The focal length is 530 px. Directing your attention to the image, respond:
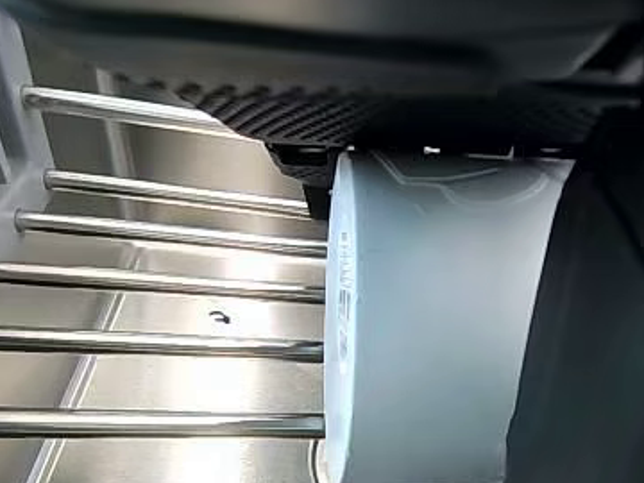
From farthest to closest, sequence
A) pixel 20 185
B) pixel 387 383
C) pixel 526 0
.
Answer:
1. pixel 20 185
2. pixel 387 383
3. pixel 526 0

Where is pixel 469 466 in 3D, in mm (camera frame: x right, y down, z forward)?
(24, 37, 82)

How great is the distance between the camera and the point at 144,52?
0.192ft

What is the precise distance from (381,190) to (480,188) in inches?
0.62

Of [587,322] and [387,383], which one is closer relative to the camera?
[587,322]

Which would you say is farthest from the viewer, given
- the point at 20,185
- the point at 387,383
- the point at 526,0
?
the point at 20,185

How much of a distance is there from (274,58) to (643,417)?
0.050 meters

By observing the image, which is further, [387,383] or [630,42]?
[387,383]

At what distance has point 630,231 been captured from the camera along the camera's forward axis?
44 millimetres

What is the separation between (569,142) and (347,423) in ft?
0.181

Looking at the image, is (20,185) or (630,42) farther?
(20,185)

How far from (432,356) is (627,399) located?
3.7 centimetres

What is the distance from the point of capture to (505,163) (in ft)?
0.271

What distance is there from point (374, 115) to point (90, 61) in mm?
33

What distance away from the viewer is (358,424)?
0.084 m

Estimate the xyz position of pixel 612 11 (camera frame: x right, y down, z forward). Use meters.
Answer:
(0.024, -0.019, 0.042)

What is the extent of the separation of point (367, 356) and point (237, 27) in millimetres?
48

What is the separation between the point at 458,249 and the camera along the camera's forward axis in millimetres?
80

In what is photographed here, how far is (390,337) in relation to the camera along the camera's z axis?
8.0cm

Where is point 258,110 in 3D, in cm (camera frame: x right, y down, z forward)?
(-0.8, -1.8, 8.2)

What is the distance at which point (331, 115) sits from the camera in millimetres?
79

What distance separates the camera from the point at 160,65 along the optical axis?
6.2 cm

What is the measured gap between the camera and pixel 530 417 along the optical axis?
6.3cm
